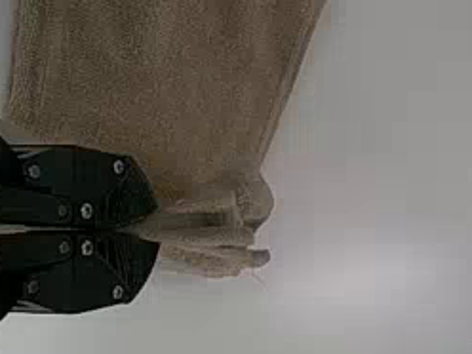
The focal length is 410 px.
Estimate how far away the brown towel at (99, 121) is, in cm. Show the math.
Real size: about 17.0 cm
Endpoints: (6, 112), (269, 139)
Size in pixels = sqrt((269 - 6)^2 + (139 - 112)^2) = 264 px
Distance = focal length * real size / size in pixels = 410 * 17.0 / 264 = 26.4 cm
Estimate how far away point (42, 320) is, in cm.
31.8
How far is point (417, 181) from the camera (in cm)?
40.4
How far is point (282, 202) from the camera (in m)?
0.357
